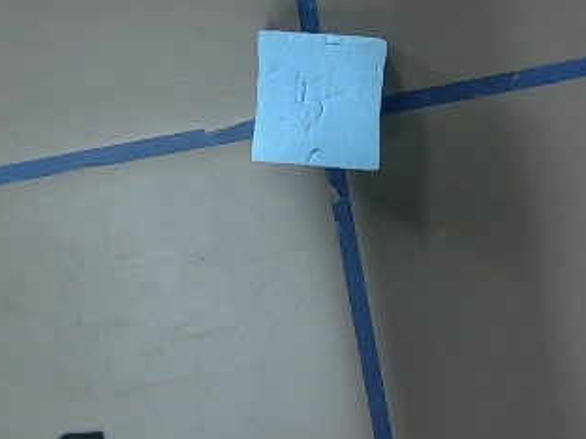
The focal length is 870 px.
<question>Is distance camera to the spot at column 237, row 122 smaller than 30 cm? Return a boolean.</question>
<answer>false</answer>
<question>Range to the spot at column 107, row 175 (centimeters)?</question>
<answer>46.3 cm</answer>
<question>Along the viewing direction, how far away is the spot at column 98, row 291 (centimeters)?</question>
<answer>47.9 cm</answer>
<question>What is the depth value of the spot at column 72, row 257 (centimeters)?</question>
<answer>47.5 cm</answer>
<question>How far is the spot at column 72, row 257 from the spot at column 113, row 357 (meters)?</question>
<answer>0.060 m</answer>
